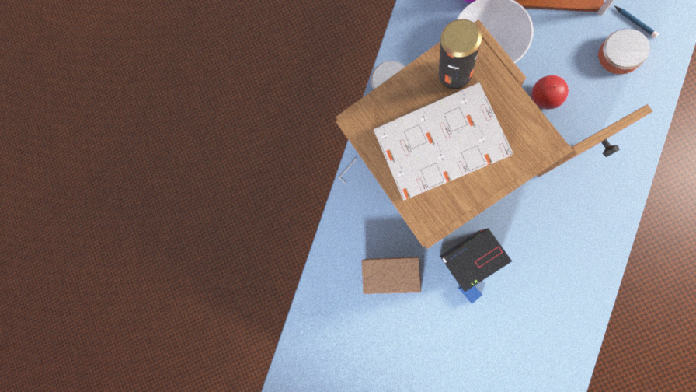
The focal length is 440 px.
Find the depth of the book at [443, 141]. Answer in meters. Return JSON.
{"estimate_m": 0.690}

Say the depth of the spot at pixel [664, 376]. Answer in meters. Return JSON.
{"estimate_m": 1.451}

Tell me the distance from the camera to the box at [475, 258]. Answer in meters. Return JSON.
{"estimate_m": 0.756}

